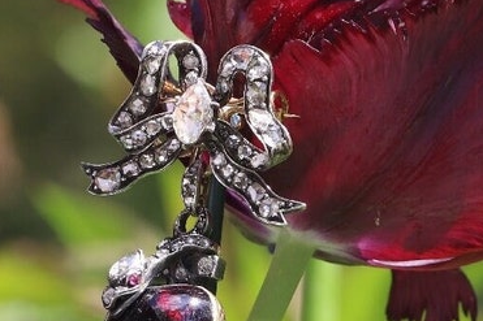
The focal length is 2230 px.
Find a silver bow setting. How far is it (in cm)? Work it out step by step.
Location: (201, 126)
Opposite edges: (123, 105), (290, 150)
Apparent span = √((290 − 123)² + (150 − 105)²) = 173 px
Real span ≈ 2.4 cm
Distance = focal length × real span ÷ apparent span = 2230 × 2.4 ÷ 173 = 30.9 cm
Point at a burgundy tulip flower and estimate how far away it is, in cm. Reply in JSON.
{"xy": [387, 44], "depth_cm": 30.4}
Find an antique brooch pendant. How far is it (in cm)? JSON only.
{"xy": [188, 260], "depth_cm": 31.3}
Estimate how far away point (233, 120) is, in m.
0.31
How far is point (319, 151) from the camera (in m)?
0.31
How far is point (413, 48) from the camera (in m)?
0.30
